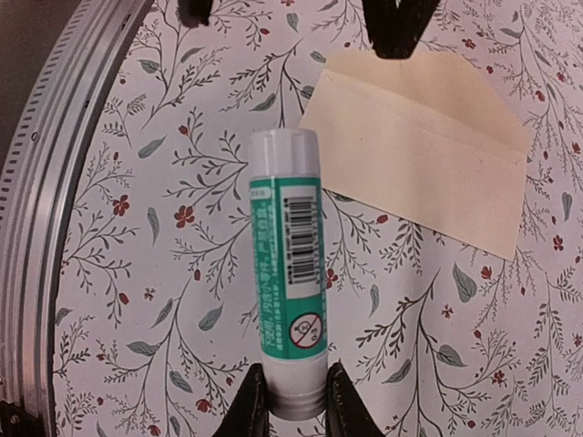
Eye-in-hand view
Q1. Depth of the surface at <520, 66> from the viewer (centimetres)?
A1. 27.1 cm

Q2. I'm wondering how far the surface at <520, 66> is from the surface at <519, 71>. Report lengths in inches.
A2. 0.4 in

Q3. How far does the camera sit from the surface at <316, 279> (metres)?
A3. 0.078 m

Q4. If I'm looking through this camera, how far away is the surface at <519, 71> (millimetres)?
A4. 269 mm

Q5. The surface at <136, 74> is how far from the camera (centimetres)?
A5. 27.1 cm

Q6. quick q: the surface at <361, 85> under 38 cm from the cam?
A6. Yep

